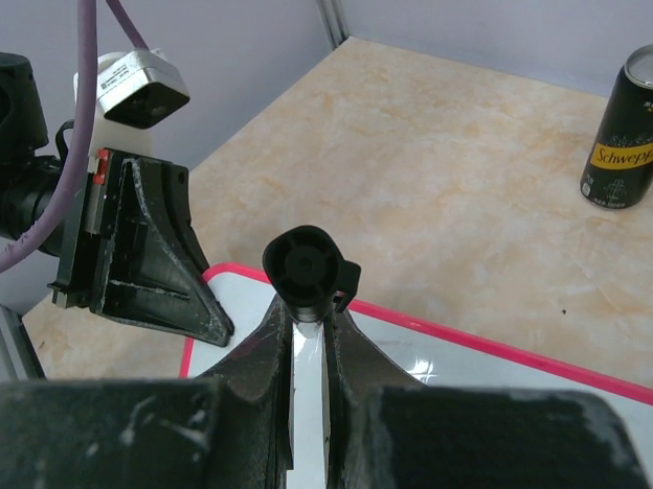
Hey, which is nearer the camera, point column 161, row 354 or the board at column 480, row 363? The board at column 480, row 363.
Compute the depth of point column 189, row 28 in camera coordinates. About 0.606 metres.
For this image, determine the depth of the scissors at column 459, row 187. I can't find the scissors in this picture.
